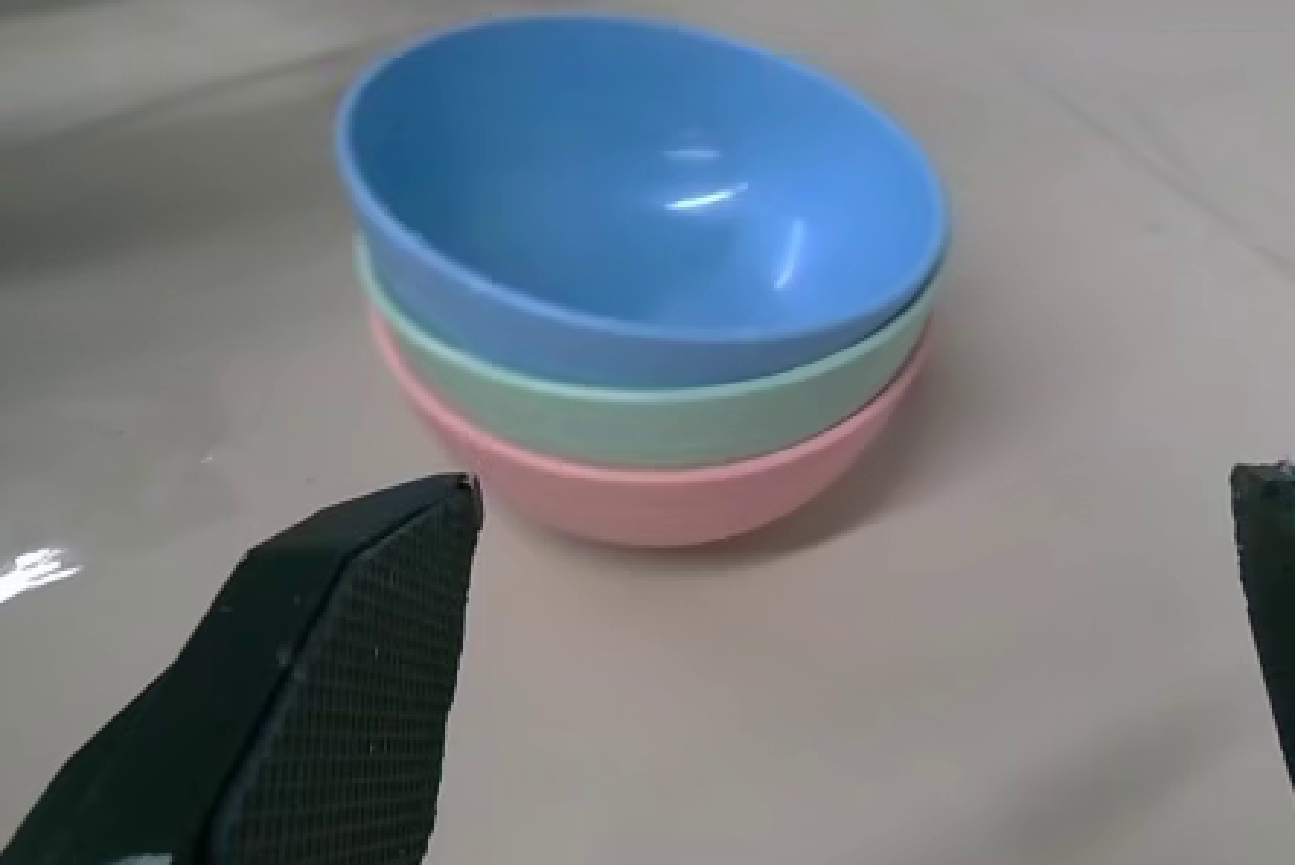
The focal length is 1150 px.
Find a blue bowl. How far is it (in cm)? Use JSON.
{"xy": [612, 202], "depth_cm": 31.4}
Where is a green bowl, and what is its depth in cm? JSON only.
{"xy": [743, 420], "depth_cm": 22.9}
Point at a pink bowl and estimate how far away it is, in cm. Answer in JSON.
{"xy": [592, 502], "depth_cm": 24.1}
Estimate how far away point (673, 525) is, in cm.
24.5
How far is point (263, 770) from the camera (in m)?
0.060
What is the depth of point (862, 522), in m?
0.280
